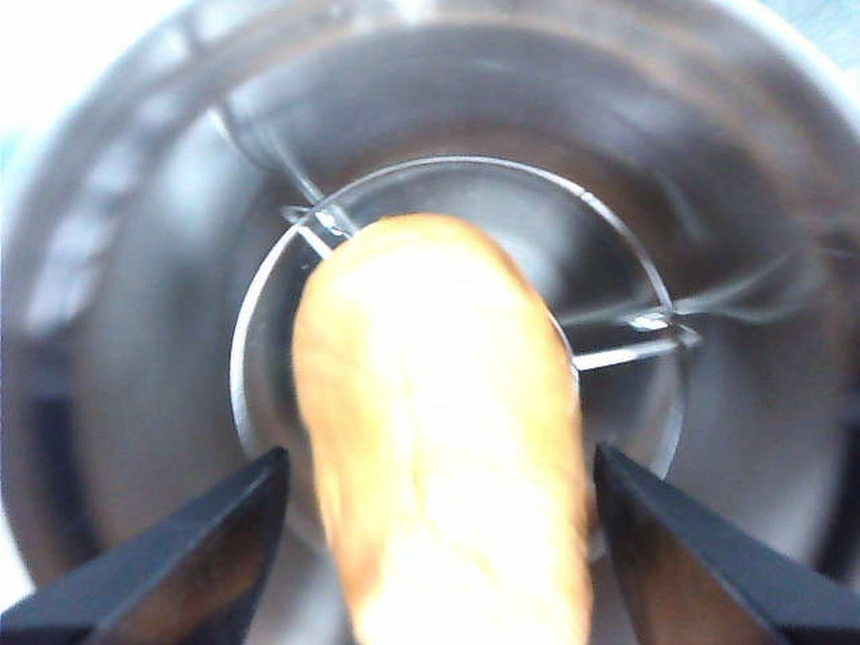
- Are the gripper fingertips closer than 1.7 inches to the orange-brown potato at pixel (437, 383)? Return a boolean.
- True
